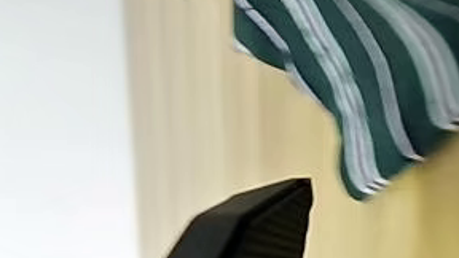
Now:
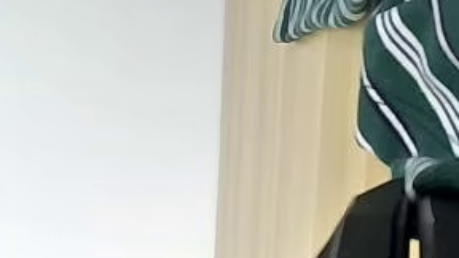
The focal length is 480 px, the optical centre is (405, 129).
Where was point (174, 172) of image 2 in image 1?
[58, 141]
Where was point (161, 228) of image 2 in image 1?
[51, 200]
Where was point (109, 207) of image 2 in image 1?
out of view
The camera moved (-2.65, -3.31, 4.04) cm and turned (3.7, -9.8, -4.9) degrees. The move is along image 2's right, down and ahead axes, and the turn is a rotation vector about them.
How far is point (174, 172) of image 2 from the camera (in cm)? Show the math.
Match in image 1: (58, 141)
Lens distortion: small
Corrected for the turn = (58, 141) rotated by (-3.7, 9.8, 4.9) degrees = (169, 146)
Shift in y = 146 - 172 = -26 px
Pixels from centre = 146 - 129 = 17 px
Depth = (focal length × move down - pixels from centre × move ahead) / shift = (480 × (-3.31) - 17 × 4.04) / (-26) = (-1588.8 - 68.68) / (-26) = -1657.48 / (-26) = 63.7 cm
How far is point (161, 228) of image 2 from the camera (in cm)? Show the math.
Match in image 1: (51, 200)
Lens distortion: small
Corrected for the turn = (51, 200) rotated by (-3.7, 9.8, 4.9) degrees = (157, 199)
Shift in y = 199 - 228 = -29 px
Pixels from centre = 199 - 129 = 70 px
Depth = (focal length × move down - pixels from centre × move ahead) / shift = (480 × (-3.31) - 70 × 4.04) / (-29) = (-1588.8 - 282.8) / (-29) = -1871.6 / (-29) = 64.5 cm
